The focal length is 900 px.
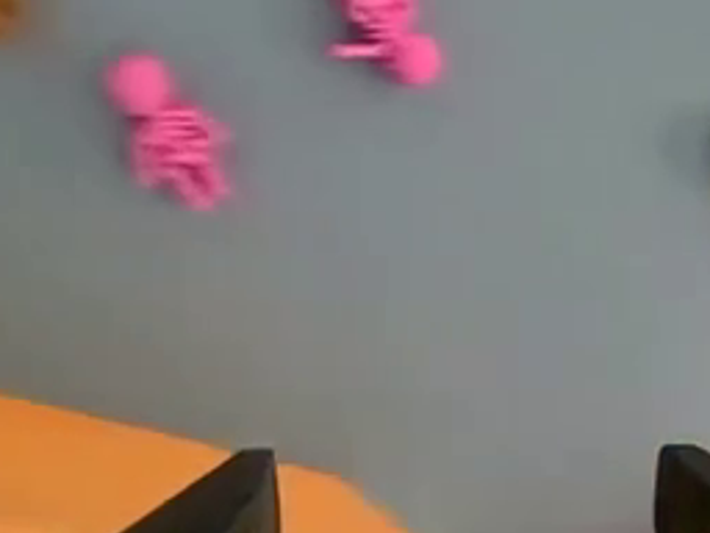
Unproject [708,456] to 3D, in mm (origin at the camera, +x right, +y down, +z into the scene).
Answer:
(41, 22, 101)

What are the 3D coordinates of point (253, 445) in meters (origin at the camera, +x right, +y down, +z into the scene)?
(-0.025, 0.045, 0.226)

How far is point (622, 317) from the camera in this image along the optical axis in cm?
26.7

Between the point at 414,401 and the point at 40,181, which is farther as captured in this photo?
the point at 414,401

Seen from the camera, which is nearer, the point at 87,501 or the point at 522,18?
the point at 87,501

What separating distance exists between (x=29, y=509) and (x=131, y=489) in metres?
0.030

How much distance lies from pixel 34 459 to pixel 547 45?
0.154 m

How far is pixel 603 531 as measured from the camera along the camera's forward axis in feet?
0.956

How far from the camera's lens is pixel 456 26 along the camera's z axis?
217 mm

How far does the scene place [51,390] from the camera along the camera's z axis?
0.657 ft

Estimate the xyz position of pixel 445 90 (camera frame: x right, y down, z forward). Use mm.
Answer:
(22, -42, 221)

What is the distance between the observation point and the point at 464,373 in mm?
248

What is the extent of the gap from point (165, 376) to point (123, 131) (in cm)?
5.7

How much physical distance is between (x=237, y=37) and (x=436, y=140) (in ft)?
0.181

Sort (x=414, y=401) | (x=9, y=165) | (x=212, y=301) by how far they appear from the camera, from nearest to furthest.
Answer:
1. (x=9, y=165)
2. (x=212, y=301)
3. (x=414, y=401)

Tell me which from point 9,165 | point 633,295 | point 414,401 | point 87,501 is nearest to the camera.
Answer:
point 87,501

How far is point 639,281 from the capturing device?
0.265 metres

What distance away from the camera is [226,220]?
20.6 cm

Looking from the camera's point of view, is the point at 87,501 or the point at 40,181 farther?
the point at 40,181

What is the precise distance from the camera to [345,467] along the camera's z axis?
240 millimetres

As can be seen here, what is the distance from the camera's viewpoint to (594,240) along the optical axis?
25.4 cm

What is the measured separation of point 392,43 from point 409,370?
8.6cm
